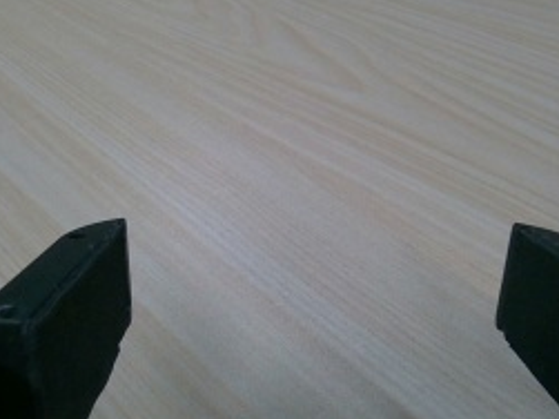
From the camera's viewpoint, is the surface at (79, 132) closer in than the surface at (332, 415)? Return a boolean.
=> False
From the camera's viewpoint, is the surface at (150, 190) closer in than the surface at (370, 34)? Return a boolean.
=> True
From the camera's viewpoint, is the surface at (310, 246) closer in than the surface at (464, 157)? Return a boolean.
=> True
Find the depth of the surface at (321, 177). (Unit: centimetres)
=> About 18 centimetres
